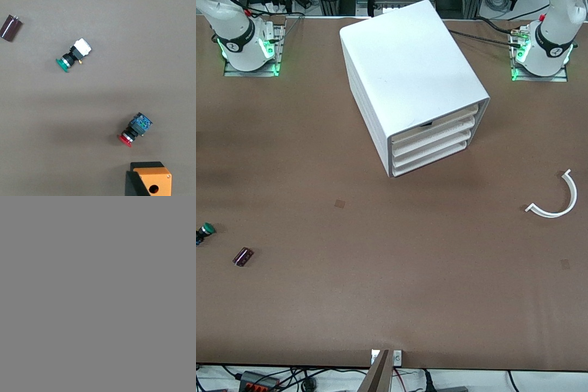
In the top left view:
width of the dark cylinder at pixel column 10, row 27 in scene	3.5 centimeters
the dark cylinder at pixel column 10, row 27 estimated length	5.3 centimeters
